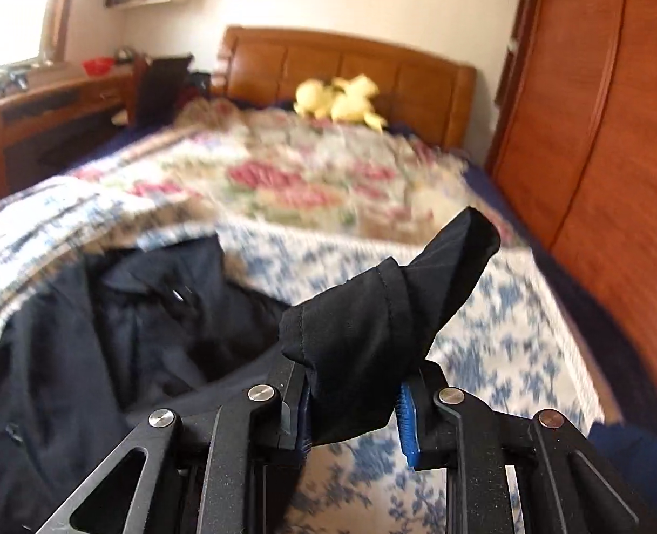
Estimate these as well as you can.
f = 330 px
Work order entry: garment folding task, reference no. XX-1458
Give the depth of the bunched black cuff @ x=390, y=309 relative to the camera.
8.9cm.
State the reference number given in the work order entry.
XX-1458
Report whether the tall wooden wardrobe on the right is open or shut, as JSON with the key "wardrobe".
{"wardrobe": "shut"}
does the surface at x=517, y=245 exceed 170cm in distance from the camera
No.
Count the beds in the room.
One bed
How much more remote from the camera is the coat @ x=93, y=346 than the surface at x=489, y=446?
27.5cm.
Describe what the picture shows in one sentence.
A gripper holds part of a black garment above a bed with floral covers, with a wooden headboard and yellow plush toys in the background.
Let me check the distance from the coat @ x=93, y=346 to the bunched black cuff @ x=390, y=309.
40.6cm.
